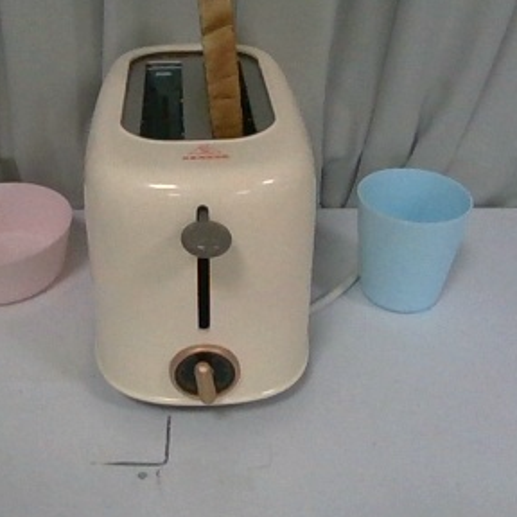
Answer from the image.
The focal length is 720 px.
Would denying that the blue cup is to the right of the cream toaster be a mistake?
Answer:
yes
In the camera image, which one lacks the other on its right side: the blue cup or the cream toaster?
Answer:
the blue cup
